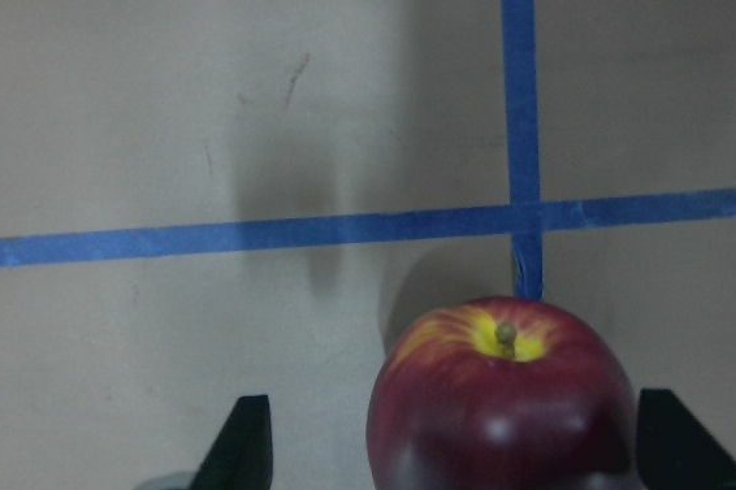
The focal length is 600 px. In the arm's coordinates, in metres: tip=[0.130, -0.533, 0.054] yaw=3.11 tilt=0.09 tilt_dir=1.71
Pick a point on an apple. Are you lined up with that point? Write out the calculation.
Apple: pixel (502, 400)
Where the gripper would land: (450, 405)
Offset right in the picture: about 0.013 m
Offset up in the picture: about 0.005 m
Picture right, in the arm's axes = (cos(yaw), sin(yaw)) = (cos(3.11), sin(3.11)) = (-1.000, 0.032)
Picture up, in the arm's axes = (-sin(yaw), cos(yaw)) = (-0.032, -1.000)
Move = offset right * picture right + offset up * picture up = 0.013 * (-1.000, 0.032) + 0.005 * (-0.032, -1.000) = (-0.013, -0.005) m
Target = tip + move = (0.130, -0.533) + (-0.013, -0.005) = (0.117, -0.538) m
Distance to move = sqrt((-0.013)^2 + (-0.005)^2) = 0.014 m
Lined up (within 0.02 m)? 0.014 < 0.02, so yes
